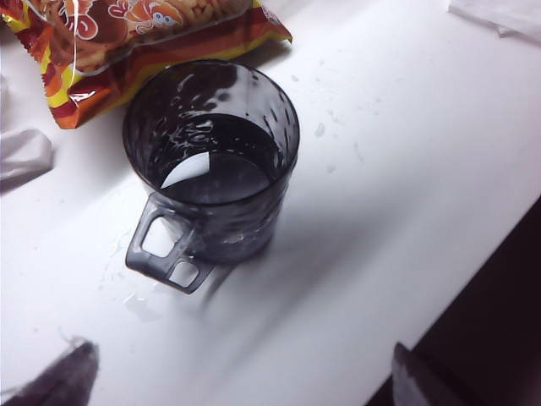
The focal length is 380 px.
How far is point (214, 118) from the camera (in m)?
0.210
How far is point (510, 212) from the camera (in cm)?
27.5
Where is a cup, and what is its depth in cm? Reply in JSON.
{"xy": [211, 127], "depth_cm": 21.7}
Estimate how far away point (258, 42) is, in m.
0.298
